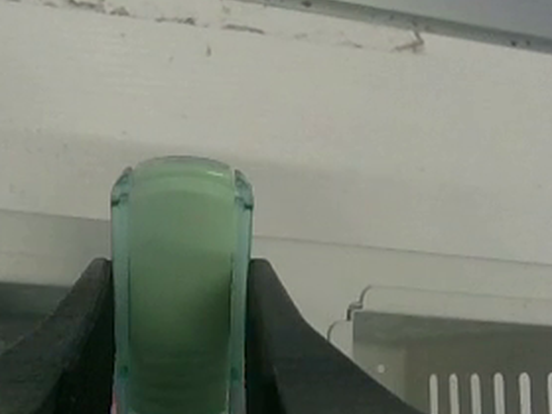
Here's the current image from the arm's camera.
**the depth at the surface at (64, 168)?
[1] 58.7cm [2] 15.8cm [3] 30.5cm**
3

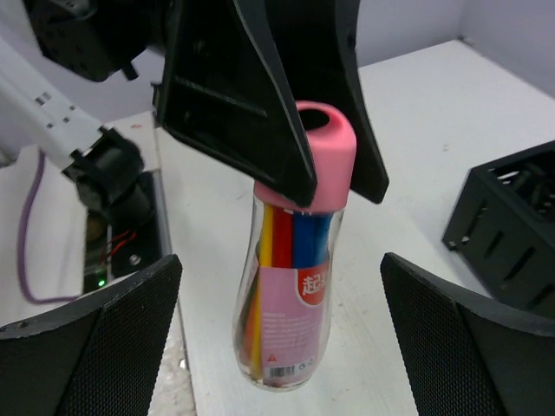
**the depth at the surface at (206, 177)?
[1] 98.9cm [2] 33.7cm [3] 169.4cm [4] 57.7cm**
4

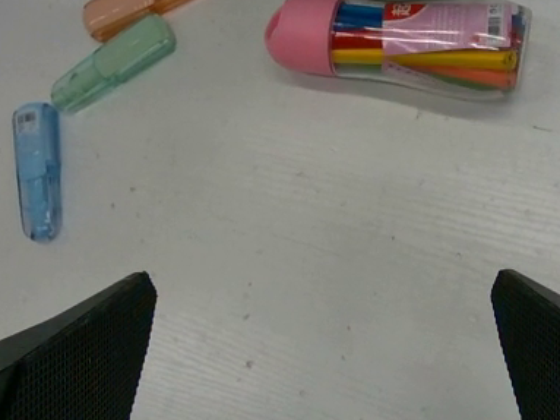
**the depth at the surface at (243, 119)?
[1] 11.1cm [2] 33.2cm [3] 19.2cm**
2

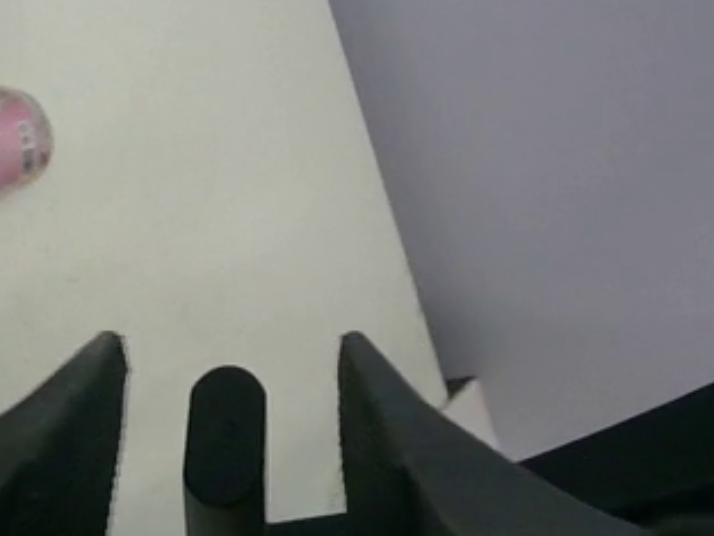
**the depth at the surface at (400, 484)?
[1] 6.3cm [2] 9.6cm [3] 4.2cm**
2

